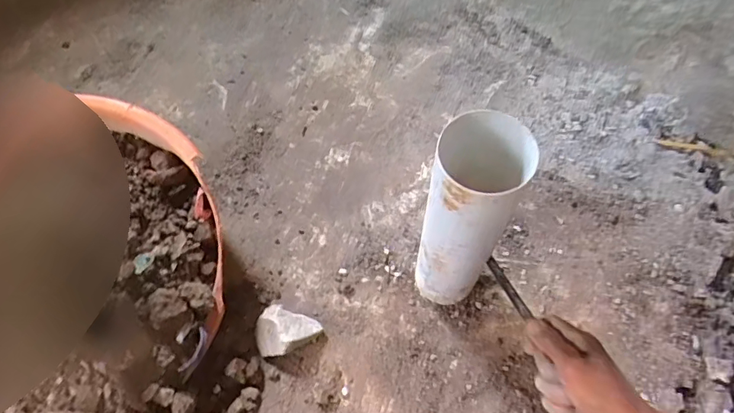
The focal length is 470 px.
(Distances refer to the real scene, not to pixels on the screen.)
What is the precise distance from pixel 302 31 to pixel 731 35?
758 mm

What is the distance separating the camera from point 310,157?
2.735 ft

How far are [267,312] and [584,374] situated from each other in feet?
1.353

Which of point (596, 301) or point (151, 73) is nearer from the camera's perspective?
point (596, 301)

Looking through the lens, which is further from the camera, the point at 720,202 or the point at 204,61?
the point at 204,61

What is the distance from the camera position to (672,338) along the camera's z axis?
0.615m

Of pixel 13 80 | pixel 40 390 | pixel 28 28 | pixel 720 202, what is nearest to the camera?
pixel 40 390

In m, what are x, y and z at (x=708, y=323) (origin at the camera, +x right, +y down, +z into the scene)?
(0.461, 0.158, 0.629)

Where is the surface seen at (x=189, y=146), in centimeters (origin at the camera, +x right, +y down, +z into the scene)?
(-24.4, -8.3, 64.2)

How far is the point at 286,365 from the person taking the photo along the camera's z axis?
0.651 meters

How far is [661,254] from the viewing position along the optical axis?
0.681 metres

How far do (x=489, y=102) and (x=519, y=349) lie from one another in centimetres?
47.2

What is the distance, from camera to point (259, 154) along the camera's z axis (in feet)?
2.778

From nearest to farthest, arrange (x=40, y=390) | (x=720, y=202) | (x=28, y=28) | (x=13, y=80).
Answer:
(x=40, y=390)
(x=720, y=202)
(x=13, y=80)
(x=28, y=28)

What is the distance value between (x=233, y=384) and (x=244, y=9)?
32.00 inches

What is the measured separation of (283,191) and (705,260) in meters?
0.652

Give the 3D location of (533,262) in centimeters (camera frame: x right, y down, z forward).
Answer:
(24.9, 8.4, 70.0)

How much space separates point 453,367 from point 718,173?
556 mm

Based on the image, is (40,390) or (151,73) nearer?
(40,390)

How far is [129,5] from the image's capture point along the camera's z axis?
110.3 centimetres

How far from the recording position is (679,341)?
61.2cm

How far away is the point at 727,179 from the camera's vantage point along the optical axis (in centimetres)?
77.2

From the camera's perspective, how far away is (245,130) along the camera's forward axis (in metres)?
0.873
